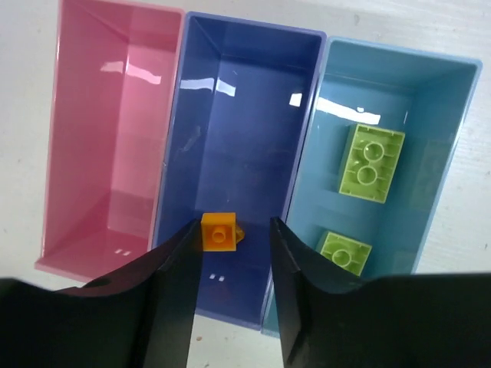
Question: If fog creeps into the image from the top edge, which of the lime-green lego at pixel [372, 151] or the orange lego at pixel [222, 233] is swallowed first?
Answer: the lime-green lego

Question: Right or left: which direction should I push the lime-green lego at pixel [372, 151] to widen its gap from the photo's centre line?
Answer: right

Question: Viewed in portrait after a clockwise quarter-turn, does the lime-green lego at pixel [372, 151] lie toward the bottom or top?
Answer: bottom

